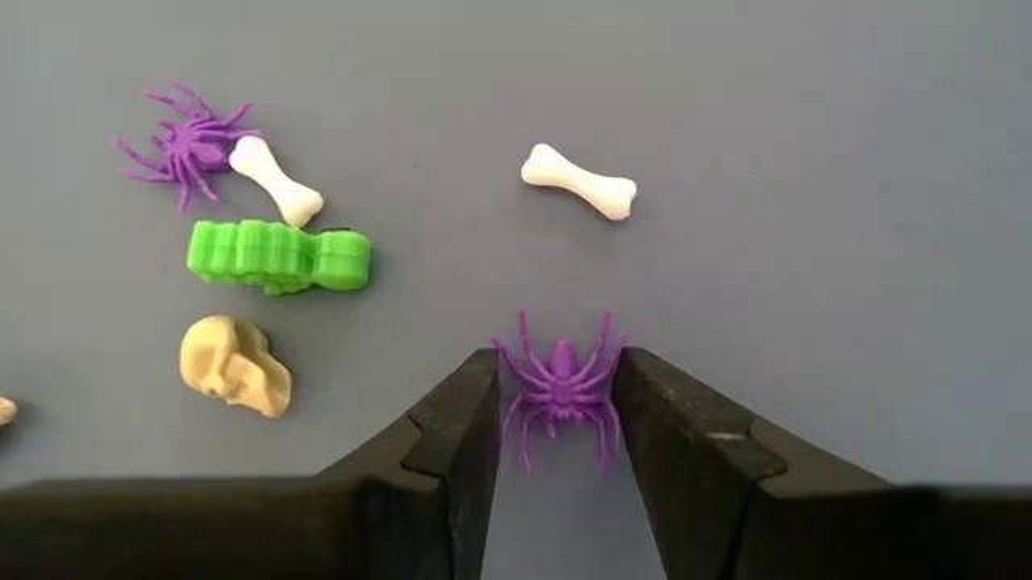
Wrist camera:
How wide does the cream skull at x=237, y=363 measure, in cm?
2.1cm
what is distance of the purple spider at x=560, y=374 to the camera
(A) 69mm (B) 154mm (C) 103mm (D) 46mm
(C) 103mm
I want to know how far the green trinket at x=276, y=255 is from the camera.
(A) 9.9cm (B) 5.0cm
(A) 9.9cm
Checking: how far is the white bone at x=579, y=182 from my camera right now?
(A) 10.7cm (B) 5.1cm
(A) 10.7cm
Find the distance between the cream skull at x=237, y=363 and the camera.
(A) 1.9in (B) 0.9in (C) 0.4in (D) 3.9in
(D) 3.9in
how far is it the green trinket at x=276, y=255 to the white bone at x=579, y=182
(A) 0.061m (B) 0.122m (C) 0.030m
(A) 0.061m
